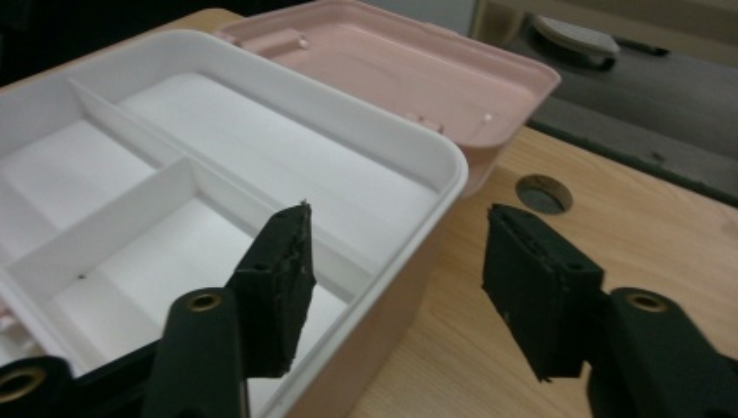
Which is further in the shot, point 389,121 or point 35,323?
point 389,121

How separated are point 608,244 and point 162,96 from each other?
34.3 centimetres

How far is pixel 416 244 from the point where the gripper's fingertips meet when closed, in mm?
35

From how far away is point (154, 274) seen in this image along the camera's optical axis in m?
0.166

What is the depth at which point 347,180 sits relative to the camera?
198 millimetres

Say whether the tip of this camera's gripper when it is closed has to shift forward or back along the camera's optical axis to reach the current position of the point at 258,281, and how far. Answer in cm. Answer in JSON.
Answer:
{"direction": "back", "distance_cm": 4.3}

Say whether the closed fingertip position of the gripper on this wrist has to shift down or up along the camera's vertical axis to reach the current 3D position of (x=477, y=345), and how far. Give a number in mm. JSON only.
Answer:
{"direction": "down", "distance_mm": 80}

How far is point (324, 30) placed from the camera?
0.345 metres

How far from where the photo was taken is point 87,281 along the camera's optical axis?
6.40 inches

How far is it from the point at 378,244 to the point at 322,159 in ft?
0.208

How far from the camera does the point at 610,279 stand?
0.916 feet

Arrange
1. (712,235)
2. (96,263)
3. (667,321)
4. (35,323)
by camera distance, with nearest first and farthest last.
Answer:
(667,321)
(35,323)
(96,263)
(712,235)

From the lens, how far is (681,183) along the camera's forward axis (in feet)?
3.837

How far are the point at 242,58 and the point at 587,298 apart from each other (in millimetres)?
228

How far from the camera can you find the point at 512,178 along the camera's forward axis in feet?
1.142

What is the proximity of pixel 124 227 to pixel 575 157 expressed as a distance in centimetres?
37.7

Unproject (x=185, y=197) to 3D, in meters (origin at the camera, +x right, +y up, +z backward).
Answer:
(-0.092, 0.006, -0.190)

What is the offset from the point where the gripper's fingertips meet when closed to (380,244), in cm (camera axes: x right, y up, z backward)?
(-0.3, -0.8, -6.0)

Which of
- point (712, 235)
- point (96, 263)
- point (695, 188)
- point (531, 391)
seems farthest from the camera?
point (695, 188)

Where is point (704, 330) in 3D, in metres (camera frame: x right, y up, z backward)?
(0.228, -0.081, -0.254)

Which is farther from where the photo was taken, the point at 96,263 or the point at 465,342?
the point at 465,342

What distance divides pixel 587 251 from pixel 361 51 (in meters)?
0.251

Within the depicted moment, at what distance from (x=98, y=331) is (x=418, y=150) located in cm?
16.0

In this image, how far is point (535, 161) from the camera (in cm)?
36.4

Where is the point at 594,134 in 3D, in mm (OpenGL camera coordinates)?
(801, 264, -1324)

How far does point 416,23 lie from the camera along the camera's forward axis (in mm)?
316

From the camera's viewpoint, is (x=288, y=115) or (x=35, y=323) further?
(x=288, y=115)
